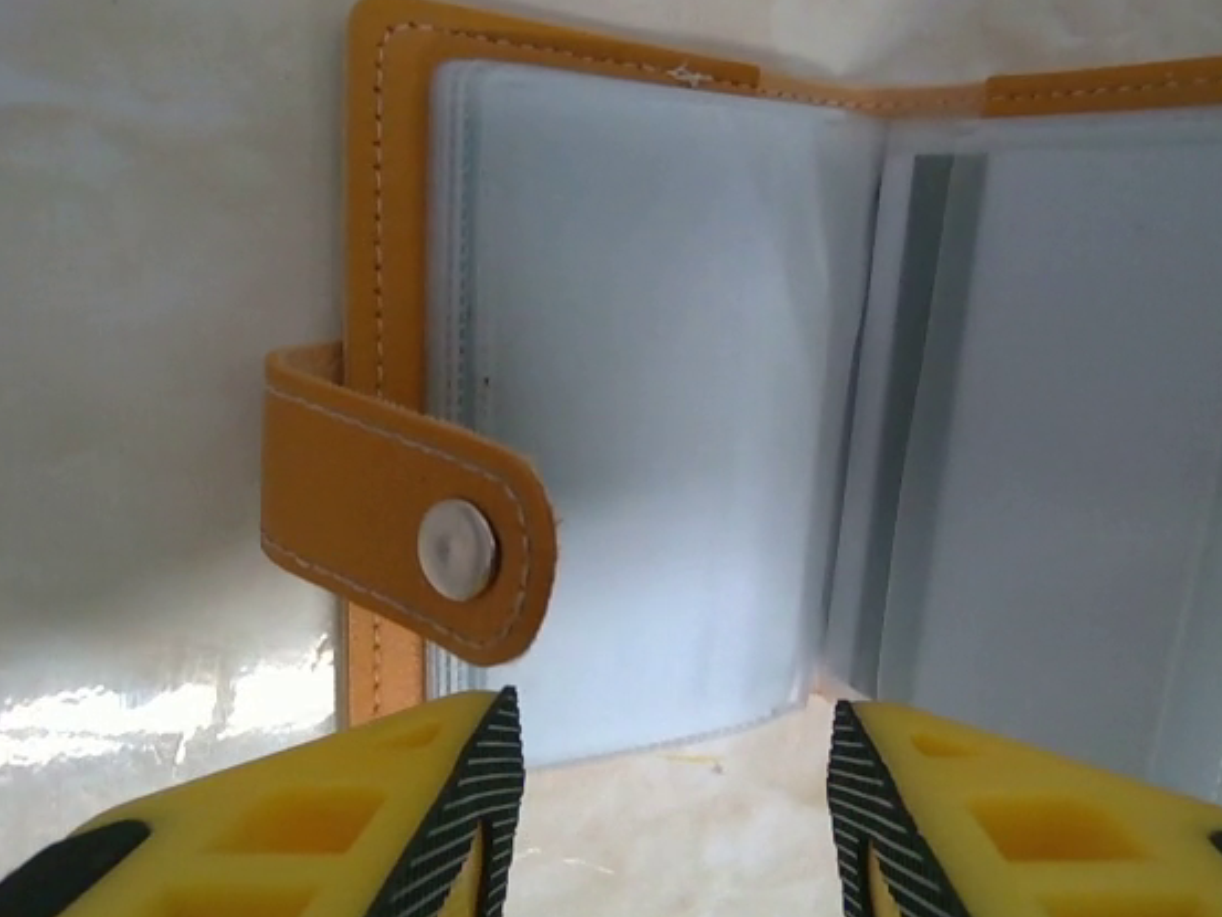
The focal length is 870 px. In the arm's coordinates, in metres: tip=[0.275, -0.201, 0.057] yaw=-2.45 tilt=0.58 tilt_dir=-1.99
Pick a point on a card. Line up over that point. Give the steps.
Card: at (1081, 460)
Where the gripper would land: (546, 614)
Gap right in the picture: about 0.055 m
Gap up in the picture: about 0.026 m
Picture right, in the arm's axes = (cos(yaw), sin(yaw)) = (cos(-2.45), sin(-2.45)) = (-0.770, -0.638)
Picture up, in the arm's axes = (-sin(yaw), cos(yaw)) = (0.638, -0.770)
Move = gap right * picture right + gap up * picture up = 0.055 * (-0.770, -0.638) + 0.026 * (0.638, -0.770) = (-0.026, -0.055) m
Target = tip + move = (0.275, -0.201) + (-0.026, -0.055) = (0.249, -0.256) m
Length of the move = sqrt((-0.026)^2 + (-0.055)^2) = 0.061 m
Lined up before the move (within 0.02 m)? 0.061 >= 0.02, so no
